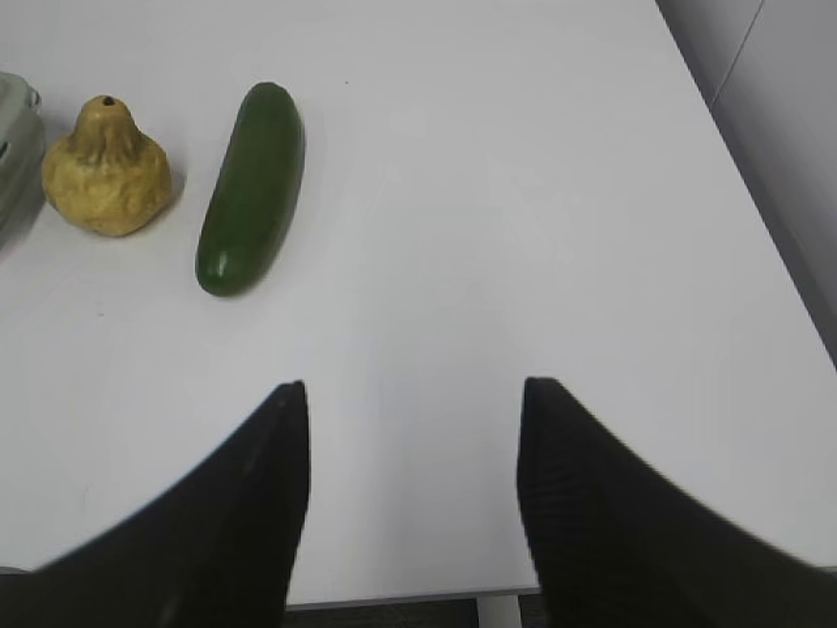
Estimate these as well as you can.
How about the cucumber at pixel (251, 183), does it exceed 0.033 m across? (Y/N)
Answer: Y
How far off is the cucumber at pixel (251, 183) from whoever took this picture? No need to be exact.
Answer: Roughly 16 in.
